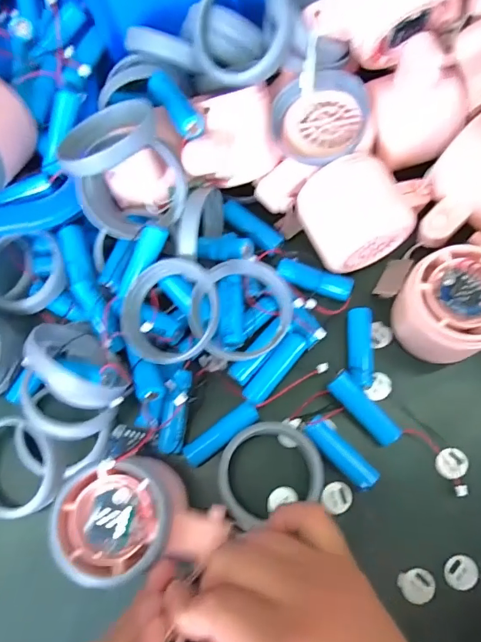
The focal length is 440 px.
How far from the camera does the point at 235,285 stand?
0.271m

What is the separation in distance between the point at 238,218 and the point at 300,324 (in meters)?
0.088

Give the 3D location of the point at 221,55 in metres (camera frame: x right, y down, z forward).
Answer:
(-0.011, -0.163, 0.274)

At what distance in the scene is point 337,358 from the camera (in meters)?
0.278

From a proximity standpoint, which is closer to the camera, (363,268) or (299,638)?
(299,638)

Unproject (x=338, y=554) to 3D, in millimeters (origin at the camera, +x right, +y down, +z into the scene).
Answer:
(42, 99, 183)

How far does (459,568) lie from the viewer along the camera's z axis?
23.7 cm

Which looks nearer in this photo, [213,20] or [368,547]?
[368,547]

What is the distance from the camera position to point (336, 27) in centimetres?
25.6

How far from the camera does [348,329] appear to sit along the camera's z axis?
27.7 cm

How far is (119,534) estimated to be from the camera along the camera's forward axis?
210 mm

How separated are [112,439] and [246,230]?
0.526 ft

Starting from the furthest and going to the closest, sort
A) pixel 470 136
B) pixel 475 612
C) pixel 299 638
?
pixel 470 136, pixel 475 612, pixel 299 638

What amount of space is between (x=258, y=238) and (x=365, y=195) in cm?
7.5

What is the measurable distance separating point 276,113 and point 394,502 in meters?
0.242

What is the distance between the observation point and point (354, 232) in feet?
0.874

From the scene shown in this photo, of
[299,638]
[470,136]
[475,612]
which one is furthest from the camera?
[470,136]

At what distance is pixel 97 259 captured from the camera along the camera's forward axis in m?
0.286

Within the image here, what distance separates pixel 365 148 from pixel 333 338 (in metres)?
0.119

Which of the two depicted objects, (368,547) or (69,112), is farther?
(69,112)

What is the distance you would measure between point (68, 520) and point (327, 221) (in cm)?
21.7

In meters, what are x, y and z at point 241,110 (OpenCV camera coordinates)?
(0.001, -0.125, 0.266)

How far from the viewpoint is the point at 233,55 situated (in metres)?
0.275
